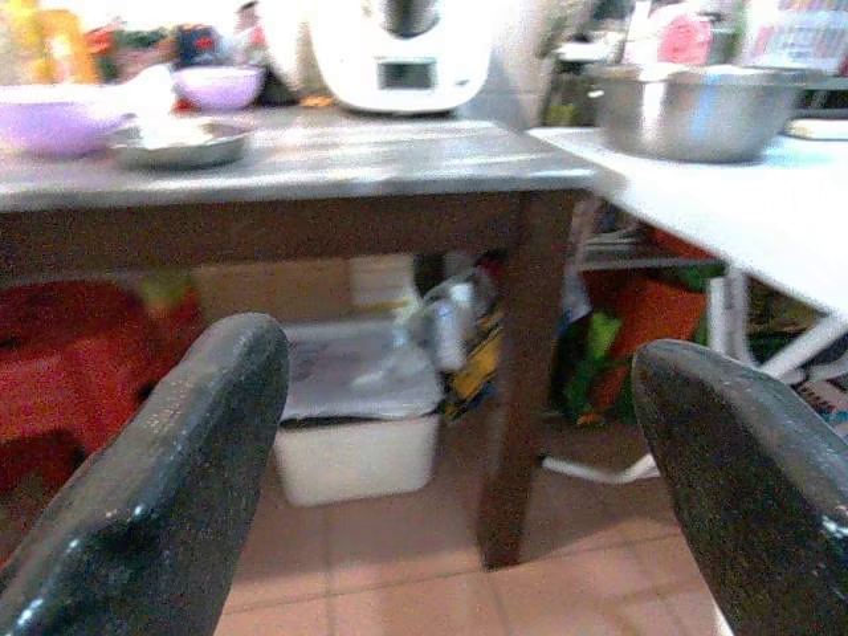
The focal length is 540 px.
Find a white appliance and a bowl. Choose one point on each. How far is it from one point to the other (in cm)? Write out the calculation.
White appliance: pixel (392, 56), depth ≈ 88.7 cm
Bowl: pixel (210, 86), depth ≈ 90.3 cm
Gap across the image ≈ 31.2 cm
Depth gap = 90.3 − 88.7 = 1.6 cm
Straight-line distance = √(gap across the image² + depth gap²) = √(31.2² + 1.6²) = 31.2 cm
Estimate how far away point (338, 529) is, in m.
1.033
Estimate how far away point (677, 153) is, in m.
0.658
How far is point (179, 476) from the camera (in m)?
0.060
